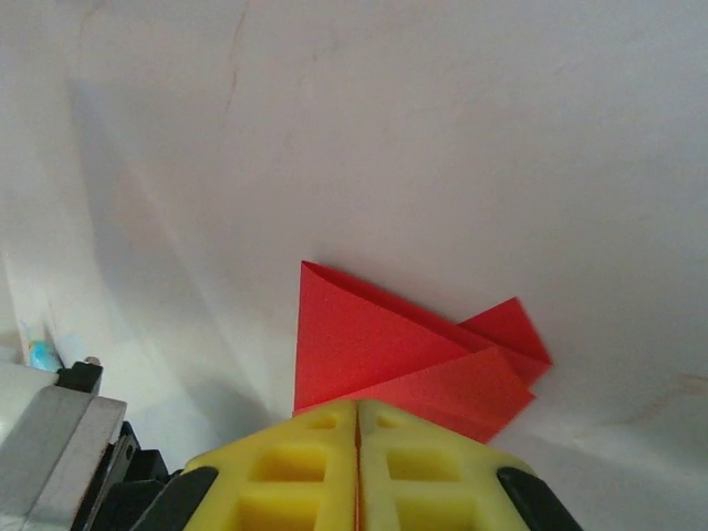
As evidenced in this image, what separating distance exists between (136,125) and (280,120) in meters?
0.119

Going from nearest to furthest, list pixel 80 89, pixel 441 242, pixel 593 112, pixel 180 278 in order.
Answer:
1. pixel 593 112
2. pixel 441 242
3. pixel 180 278
4. pixel 80 89

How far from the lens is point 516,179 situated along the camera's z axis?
0.328 ft

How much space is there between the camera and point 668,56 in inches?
3.06

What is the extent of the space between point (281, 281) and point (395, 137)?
73mm

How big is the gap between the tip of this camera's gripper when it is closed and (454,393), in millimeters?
37

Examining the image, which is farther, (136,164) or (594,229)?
(136,164)

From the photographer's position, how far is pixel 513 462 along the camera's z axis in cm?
6.5

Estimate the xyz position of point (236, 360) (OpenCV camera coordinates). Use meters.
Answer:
(-0.053, 0.043, 0.200)

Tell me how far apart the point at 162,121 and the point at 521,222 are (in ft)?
0.581

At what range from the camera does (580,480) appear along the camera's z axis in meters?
0.102

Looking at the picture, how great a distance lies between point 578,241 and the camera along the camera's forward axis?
0.093 m

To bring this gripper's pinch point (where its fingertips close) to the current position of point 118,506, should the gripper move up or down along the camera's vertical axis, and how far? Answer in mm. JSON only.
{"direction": "down", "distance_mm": 55}

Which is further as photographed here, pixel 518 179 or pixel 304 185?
pixel 304 185

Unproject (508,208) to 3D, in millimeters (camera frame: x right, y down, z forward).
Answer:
(37, -13, 102)

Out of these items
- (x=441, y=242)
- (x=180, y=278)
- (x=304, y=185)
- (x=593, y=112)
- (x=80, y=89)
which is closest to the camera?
(x=593, y=112)

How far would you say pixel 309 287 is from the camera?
152mm

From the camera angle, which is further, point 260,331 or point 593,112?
point 260,331

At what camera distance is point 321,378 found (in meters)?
0.157

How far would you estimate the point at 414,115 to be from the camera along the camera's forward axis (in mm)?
115

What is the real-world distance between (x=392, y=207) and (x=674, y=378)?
7.7 centimetres

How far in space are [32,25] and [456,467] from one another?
39.7 cm

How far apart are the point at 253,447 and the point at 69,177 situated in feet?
1.062

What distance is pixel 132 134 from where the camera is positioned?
231 millimetres

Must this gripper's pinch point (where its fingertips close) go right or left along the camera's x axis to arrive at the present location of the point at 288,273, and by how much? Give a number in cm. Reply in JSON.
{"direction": "left", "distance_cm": 2.5}

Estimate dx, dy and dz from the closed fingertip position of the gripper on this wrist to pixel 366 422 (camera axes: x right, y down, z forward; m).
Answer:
(0.001, -0.005, -0.015)

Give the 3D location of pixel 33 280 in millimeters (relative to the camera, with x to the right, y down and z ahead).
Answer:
(-334, 16, 452)
